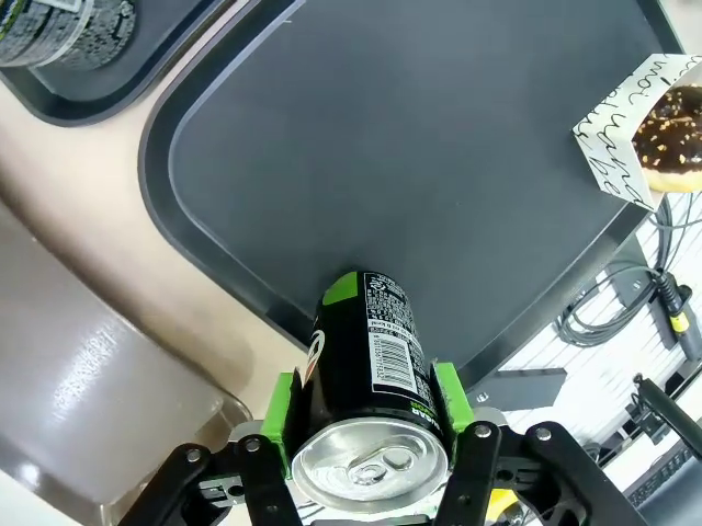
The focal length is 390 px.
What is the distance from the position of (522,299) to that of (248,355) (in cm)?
18.9

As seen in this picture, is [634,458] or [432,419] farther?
[634,458]

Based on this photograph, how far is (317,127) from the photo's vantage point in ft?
0.635

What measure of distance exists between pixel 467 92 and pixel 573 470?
7.52 inches

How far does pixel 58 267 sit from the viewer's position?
199 mm

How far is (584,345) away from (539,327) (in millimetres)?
288

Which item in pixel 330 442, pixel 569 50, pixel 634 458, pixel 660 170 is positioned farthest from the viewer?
pixel 634 458

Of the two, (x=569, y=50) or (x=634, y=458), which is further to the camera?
(x=634, y=458)

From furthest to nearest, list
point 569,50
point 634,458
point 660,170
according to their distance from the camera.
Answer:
point 634,458, point 569,50, point 660,170

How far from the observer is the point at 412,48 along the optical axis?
18.2cm

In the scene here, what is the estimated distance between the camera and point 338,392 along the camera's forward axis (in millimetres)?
117

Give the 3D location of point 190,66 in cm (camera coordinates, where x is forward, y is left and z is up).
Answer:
(16.2, 8.2, 10.6)

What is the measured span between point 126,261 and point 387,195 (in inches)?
6.23

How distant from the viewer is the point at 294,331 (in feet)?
0.768

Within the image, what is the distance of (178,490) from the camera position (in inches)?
3.19

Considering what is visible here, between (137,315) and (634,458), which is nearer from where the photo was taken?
(137,315)

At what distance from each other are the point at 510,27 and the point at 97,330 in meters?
0.315

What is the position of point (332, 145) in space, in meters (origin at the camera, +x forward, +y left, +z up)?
(0.199, 0.014, 0.072)

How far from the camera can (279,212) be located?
0.687 feet

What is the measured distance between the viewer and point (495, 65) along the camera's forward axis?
190 mm

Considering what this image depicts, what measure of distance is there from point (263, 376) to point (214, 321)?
5.1 centimetres

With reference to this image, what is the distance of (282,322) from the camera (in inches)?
9.04

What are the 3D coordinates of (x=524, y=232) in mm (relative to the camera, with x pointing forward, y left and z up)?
(238, -107, 32)
